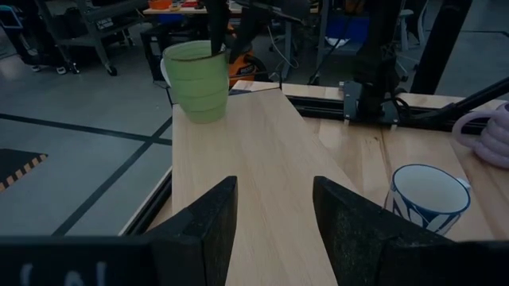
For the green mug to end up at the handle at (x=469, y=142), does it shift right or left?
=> Right
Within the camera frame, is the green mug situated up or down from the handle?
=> Up
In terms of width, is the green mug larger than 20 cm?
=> Nope
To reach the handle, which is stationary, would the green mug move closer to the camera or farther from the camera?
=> Farther
